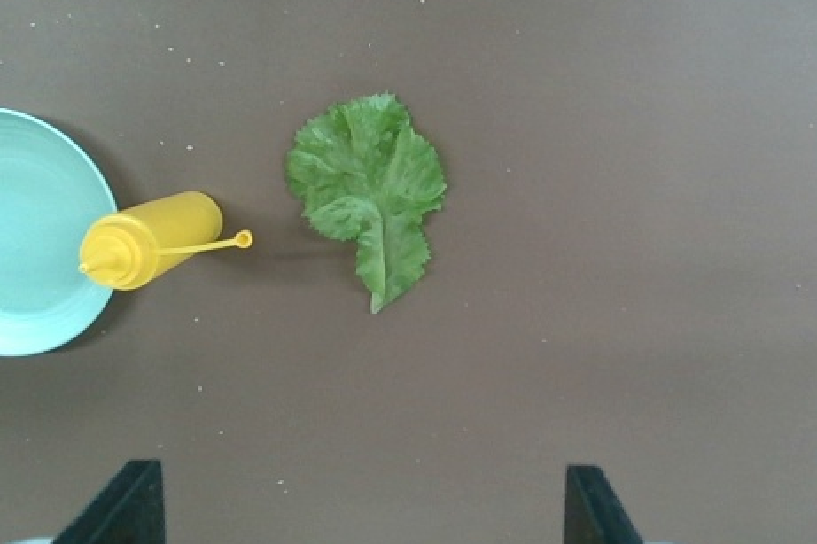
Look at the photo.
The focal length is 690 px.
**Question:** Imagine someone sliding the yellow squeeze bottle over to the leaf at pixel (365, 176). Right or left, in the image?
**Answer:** right

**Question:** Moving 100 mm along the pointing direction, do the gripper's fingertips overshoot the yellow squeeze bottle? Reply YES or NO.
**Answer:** NO

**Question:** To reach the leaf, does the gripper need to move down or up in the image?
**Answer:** up

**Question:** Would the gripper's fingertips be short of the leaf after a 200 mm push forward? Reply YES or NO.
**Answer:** YES

